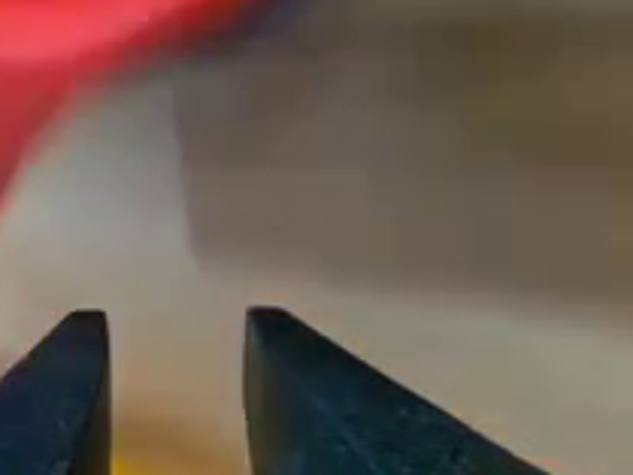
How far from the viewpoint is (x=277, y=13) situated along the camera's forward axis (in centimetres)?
14.2

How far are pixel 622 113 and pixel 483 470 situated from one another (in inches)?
2.77

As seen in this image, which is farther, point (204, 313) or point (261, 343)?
point (204, 313)

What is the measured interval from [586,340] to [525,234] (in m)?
0.017

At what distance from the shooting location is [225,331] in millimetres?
172

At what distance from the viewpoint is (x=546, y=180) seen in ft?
0.455

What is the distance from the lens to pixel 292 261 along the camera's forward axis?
0.160 metres

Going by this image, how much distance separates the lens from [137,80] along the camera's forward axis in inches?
6.15

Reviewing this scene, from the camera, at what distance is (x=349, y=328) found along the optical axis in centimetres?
16.2

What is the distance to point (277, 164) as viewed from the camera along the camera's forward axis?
6.03 inches

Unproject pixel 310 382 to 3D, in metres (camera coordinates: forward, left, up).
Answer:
(0.087, 0.001, -0.012)

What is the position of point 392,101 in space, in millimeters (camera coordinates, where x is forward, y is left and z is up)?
(141, -10, 19)

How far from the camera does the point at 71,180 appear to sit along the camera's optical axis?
6.74 inches

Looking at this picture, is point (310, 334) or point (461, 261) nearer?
point (310, 334)

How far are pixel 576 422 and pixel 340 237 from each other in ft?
0.138

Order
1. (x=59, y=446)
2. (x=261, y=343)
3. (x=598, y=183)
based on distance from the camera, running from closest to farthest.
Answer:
(x=59, y=446)
(x=261, y=343)
(x=598, y=183)

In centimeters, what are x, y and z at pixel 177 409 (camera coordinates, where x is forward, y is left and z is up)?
(18.5, 2.6, -3.2)

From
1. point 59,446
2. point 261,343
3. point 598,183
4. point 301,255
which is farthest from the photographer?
point 301,255

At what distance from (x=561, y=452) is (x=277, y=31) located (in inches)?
2.93

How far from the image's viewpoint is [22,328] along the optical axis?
0.633 feet

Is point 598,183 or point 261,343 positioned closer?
point 261,343

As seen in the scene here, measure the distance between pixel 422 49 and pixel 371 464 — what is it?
0.077 m

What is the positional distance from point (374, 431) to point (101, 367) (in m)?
0.025
